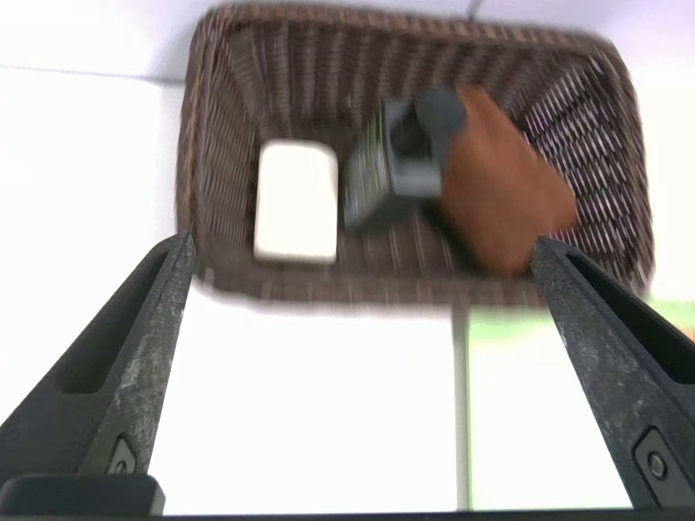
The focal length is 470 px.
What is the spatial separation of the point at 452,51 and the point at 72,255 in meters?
0.324

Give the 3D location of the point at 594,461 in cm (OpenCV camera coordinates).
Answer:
(18.8, 15.4, 36.0)

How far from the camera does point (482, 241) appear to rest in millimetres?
352

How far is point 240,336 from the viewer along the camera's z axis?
13.93 inches

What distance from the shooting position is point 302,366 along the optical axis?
354 millimetres

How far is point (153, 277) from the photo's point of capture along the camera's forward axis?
0.325ft

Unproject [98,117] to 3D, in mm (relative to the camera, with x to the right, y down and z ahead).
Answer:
(-211, -121, 387)

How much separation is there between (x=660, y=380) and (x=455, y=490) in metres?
0.306

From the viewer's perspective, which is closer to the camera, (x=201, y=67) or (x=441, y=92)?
(x=441, y=92)

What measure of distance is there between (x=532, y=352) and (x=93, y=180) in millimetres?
381

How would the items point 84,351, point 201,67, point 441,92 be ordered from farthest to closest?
point 201,67 > point 441,92 > point 84,351

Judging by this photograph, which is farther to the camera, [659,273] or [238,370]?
[659,273]

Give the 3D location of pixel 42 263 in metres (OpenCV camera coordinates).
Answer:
(-0.236, 0.002, 0.349)

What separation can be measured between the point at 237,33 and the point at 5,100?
223mm

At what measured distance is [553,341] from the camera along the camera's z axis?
38.3 centimetres

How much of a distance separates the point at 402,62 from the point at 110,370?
1.073 feet

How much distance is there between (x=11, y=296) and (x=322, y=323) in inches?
9.29

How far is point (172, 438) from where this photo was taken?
1.077 ft

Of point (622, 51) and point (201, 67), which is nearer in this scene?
point (201, 67)

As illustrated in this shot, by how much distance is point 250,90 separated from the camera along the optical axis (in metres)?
0.362

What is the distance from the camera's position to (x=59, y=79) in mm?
391

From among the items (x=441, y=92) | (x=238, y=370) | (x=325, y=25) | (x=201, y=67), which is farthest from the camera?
(x=238, y=370)

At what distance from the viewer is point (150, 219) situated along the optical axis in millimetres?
369
